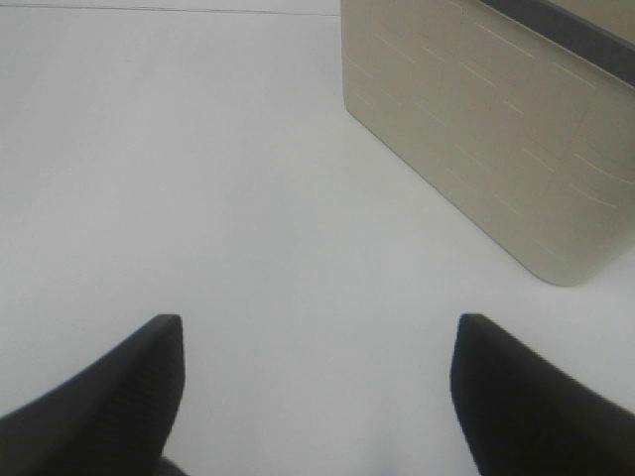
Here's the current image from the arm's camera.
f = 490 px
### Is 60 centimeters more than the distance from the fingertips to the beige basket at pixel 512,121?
yep

